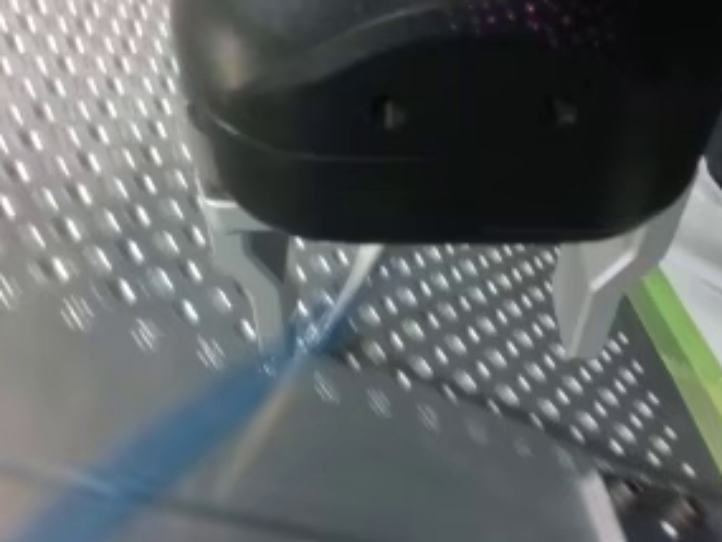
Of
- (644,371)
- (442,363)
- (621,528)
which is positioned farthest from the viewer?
(644,371)

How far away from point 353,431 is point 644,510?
4.65 inches

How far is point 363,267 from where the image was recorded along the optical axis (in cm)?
31.8

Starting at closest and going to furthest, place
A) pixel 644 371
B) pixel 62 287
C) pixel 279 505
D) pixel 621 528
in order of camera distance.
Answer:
pixel 279 505 < pixel 62 287 < pixel 621 528 < pixel 644 371

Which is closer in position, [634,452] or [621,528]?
[621,528]

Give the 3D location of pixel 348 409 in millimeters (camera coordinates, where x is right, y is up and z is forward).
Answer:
(-4, -45, 251)

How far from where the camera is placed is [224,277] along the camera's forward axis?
270 mm

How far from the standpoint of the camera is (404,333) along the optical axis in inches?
11.71

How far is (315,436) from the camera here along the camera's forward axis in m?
0.235

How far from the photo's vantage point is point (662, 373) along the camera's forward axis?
38.0 cm

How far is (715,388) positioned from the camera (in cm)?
39.6

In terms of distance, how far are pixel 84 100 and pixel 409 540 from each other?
0.686 ft

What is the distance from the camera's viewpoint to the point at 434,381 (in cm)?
28.5

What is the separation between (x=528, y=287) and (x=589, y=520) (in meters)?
0.136

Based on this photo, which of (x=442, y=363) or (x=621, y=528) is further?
(x=442, y=363)

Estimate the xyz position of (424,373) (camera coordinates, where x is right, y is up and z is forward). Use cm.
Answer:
(2.4, -3.8, 28.6)

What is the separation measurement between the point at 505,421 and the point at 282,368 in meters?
0.092

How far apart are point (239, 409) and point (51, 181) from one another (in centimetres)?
10.5

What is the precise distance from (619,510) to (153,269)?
183mm

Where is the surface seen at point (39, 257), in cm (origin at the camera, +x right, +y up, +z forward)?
(-9.7, 0.4, 23.5)

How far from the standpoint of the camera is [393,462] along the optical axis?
0.797 feet

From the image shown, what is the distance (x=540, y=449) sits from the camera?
0.286 metres

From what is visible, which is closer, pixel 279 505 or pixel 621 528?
pixel 279 505
